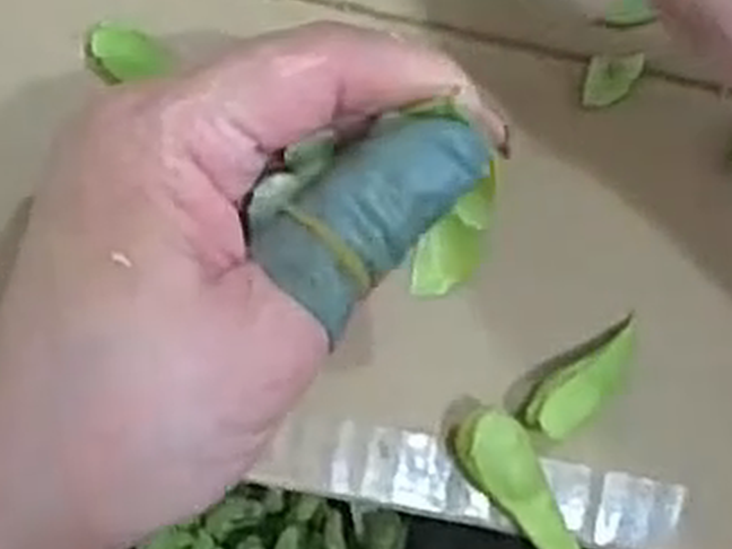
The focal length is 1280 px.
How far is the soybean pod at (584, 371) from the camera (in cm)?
29.9
